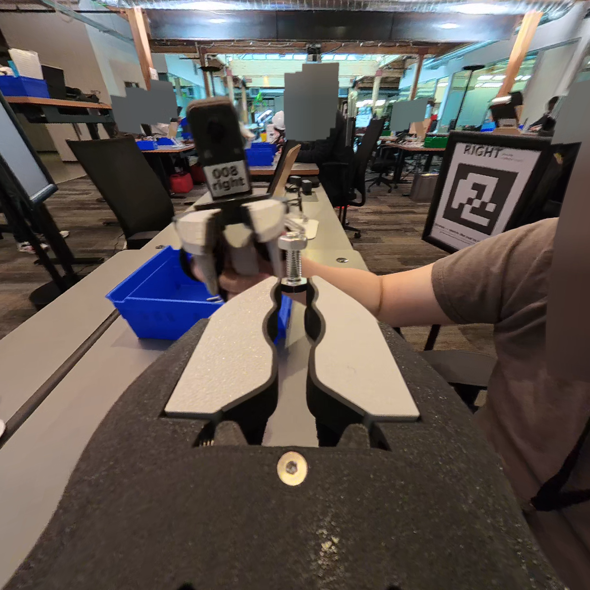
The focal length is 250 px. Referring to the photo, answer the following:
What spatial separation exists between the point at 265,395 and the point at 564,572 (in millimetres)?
414

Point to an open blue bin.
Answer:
(159, 296)

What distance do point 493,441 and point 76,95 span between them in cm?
338.4

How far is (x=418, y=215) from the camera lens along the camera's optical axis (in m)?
3.362

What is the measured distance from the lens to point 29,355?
43.0 centimetres

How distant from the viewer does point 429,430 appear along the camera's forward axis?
6.0cm

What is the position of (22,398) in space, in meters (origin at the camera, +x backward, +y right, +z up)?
(-0.363, -0.400, -0.151)

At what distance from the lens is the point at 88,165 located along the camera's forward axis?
1080 mm

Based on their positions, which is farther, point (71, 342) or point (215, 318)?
point (71, 342)

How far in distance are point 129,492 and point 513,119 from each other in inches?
130.42

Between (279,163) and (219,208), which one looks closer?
(219,208)

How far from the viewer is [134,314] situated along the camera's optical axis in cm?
41.9

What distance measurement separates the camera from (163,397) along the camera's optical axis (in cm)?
6.6

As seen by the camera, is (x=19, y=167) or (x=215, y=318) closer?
(x=215, y=318)

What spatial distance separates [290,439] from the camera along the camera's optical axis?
32.0 cm

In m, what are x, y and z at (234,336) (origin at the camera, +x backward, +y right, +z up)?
(-0.087, -0.021, -0.015)

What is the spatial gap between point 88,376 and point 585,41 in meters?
7.801

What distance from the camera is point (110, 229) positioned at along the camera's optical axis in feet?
9.523

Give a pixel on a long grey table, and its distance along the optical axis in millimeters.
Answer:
(57,360), 421 millimeters
